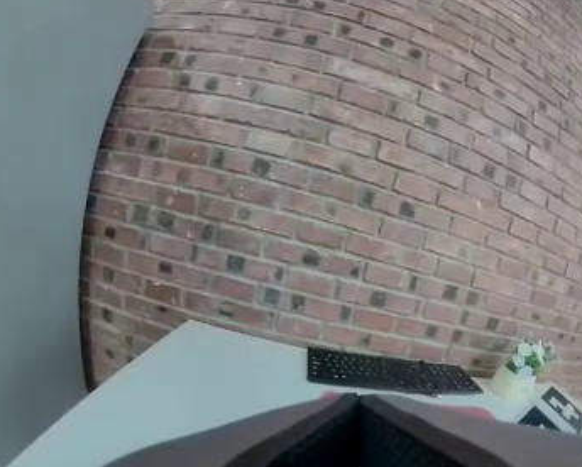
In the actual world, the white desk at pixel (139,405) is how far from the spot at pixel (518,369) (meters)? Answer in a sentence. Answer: The straight-line distance between the white desk at pixel (139,405) and the spot at pixel (518,369) is 0.774 meters.
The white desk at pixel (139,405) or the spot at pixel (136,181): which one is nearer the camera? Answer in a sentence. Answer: Comparing the white desk at pixel (139,405) with the spot at pixel (136,181), the nearer to the camera is the white desk at pixel (139,405).
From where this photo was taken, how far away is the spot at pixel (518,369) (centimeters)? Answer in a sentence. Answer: From where the picture was taken, the spot at pixel (518,369) is about 39.4 centimeters away.
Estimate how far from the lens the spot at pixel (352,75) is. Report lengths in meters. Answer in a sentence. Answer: From where the picture was taken, the spot at pixel (352,75) is about 0.580 meters away.
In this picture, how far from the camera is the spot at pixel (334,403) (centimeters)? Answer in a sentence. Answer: The estimated depth of the spot at pixel (334,403) from the camera is 8.8 centimeters.
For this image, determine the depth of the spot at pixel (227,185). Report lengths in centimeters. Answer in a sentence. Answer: The spot at pixel (227,185) appears at a camera distance of 61.8 centimeters.
